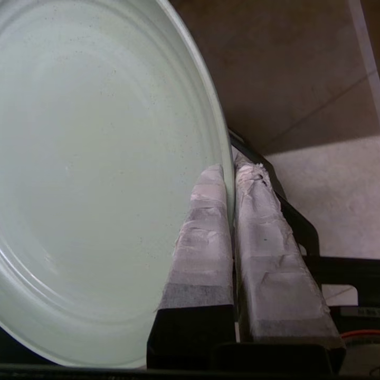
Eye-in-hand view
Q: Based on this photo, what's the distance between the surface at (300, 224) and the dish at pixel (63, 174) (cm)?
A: Roughly 36.9 cm in a straight line.
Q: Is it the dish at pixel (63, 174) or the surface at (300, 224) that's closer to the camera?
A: It looks like the dish at pixel (63, 174) is nearer.
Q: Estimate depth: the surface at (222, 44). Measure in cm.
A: 68.9 cm or so.
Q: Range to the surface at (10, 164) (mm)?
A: I'd estimate 211 mm.
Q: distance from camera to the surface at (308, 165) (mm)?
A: The surface at (308, 165) sits about 674 mm away.
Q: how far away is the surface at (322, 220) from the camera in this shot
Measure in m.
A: Looks like 0.688 m.
